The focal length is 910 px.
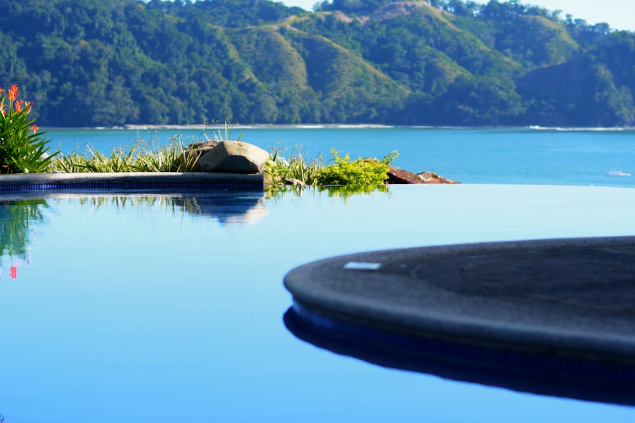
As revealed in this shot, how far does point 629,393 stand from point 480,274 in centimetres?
183

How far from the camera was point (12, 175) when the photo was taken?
13.1 m

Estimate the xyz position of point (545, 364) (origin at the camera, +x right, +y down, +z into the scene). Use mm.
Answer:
(988, 664, 3947)

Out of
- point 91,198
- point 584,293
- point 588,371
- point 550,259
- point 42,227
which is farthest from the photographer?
point 91,198

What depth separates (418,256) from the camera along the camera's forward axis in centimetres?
609

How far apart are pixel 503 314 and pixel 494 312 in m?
0.05

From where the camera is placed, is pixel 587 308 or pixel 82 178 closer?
pixel 587 308

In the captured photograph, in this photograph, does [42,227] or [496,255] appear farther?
[42,227]

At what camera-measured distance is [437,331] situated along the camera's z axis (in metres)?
4.20

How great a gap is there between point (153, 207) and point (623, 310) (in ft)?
24.6

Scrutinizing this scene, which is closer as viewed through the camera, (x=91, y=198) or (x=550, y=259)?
(x=550, y=259)

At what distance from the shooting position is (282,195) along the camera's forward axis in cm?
1301

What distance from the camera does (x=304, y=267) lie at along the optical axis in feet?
18.4

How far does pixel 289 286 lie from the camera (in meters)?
5.14

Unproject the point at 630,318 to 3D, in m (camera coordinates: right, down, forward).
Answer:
(1.48, 0.50, 4.30)

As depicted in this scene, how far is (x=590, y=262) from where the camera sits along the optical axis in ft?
19.5

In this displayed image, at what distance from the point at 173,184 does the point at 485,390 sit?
10.7 m

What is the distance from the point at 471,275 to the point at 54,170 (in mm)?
11037

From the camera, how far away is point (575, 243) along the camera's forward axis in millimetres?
6742

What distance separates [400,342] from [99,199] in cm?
867

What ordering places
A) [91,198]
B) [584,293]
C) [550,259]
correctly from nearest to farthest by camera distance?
1. [584,293]
2. [550,259]
3. [91,198]

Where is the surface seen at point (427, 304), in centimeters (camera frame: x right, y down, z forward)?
(54, 46, 447)

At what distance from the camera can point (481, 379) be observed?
390 cm
